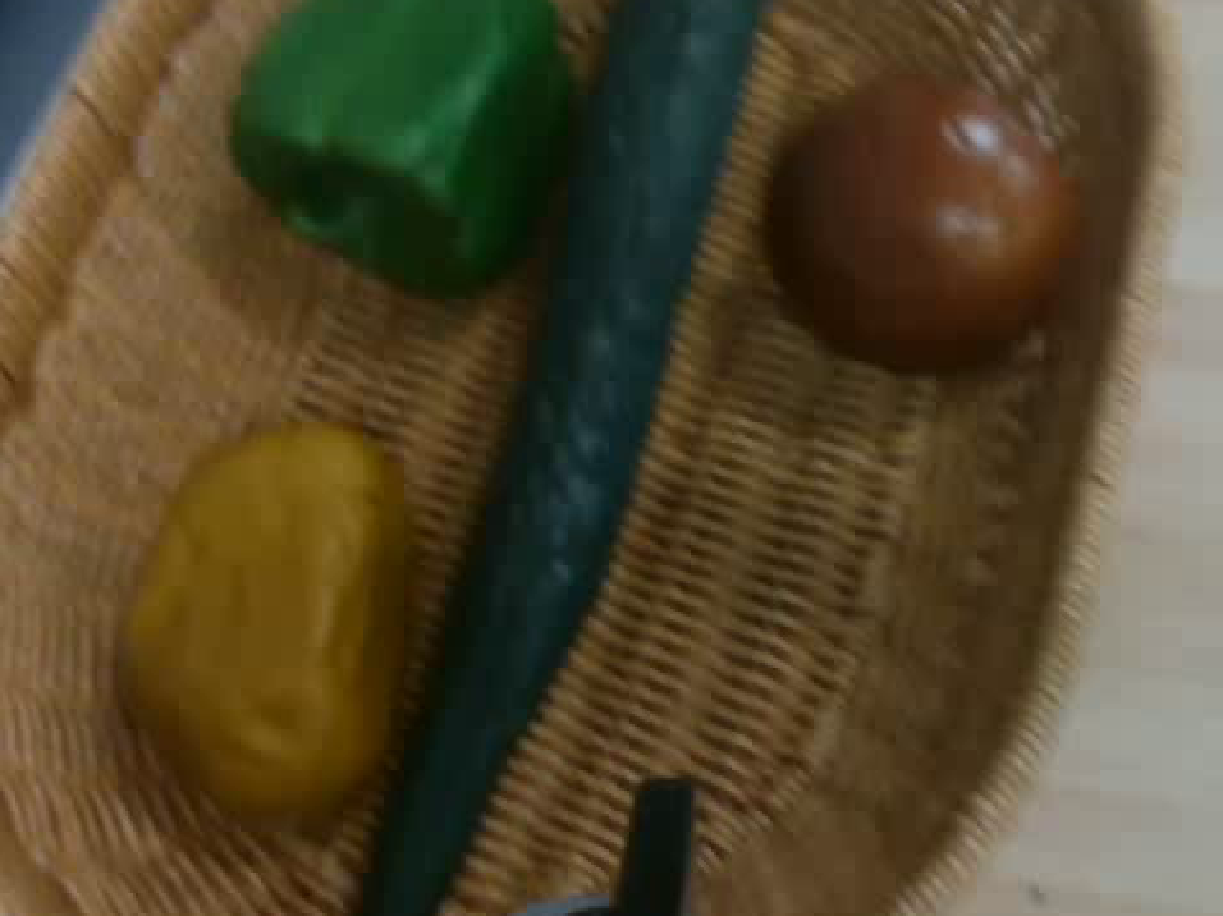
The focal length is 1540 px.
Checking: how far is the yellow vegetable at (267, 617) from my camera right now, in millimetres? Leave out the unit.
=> 360
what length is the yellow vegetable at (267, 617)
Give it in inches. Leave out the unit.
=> 3.7
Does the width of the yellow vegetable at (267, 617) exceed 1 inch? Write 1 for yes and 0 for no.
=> 1
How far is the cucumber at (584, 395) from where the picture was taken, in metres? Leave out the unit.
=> 0.377
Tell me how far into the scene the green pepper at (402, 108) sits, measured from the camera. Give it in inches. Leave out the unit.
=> 15.3
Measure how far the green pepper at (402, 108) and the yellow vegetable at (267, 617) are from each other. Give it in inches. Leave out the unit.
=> 5.2
